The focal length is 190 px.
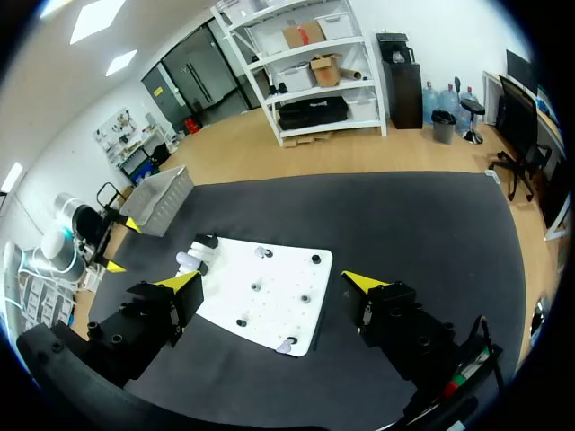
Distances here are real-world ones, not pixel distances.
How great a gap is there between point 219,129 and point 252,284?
153.08 inches

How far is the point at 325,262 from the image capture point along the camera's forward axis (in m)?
0.26

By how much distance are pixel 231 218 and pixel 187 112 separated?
495.1 centimetres

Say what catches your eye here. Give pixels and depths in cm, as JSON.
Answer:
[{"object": "box", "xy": [166, 192], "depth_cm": 49.1}]

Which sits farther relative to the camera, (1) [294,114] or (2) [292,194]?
(1) [294,114]

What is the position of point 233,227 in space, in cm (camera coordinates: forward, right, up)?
(39.4, -9.2, -3.9)

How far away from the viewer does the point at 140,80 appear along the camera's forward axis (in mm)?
3161

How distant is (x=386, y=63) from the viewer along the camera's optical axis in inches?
47.26

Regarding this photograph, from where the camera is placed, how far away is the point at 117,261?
0.51 metres

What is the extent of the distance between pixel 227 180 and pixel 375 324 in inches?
82.21

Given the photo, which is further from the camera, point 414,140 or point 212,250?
point 414,140

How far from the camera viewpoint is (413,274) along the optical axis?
0.20 meters

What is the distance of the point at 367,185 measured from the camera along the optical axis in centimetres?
33.3

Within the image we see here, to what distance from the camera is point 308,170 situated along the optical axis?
5.449 ft

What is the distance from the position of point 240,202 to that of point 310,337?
328 mm

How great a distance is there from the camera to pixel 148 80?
3208 millimetres

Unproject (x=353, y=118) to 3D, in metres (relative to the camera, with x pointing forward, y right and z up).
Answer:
(1.673, 0.782, 0.931)

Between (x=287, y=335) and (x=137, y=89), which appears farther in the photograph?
(x=137, y=89)
